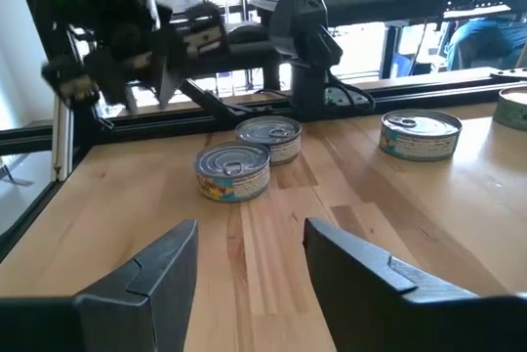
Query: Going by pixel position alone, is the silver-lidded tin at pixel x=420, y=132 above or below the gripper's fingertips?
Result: above
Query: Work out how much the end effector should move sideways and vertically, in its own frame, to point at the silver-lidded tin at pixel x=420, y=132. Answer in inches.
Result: 8.3 right, 0.9 down
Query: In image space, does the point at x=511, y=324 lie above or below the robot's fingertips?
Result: below
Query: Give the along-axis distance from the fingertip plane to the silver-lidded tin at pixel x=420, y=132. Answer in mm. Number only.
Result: 260
